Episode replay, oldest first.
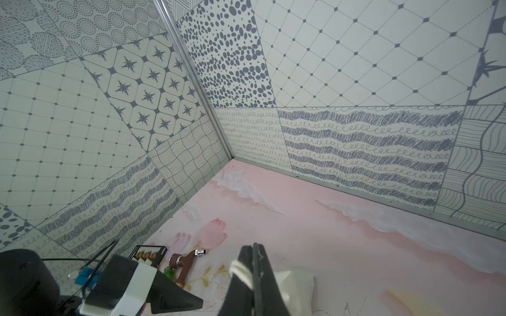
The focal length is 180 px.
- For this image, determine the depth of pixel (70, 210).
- approximately 56.8 cm
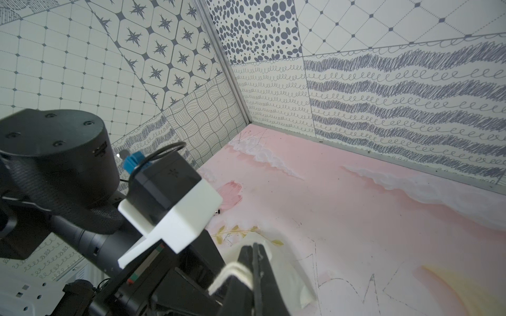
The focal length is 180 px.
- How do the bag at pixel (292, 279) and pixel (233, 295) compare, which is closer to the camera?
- pixel (233, 295)
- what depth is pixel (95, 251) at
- approximately 15.2 cm
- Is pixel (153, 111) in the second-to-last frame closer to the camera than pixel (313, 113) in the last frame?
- no
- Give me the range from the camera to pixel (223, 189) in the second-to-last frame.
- approximately 78.6 cm
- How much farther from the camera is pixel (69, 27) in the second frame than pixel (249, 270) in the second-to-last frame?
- 40.5 cm
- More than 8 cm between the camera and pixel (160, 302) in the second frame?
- yes
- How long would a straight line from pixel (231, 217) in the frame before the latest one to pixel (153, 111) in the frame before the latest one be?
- approximately 48.9 cm
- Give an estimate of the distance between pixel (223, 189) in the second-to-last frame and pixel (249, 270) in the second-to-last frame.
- approximately 72.8 cm
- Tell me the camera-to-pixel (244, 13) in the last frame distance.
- approximately 55.7 cm
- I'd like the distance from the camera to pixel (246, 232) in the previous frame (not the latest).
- approximately 57.5 cm
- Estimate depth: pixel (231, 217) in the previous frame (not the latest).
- approximately 64.4 cm
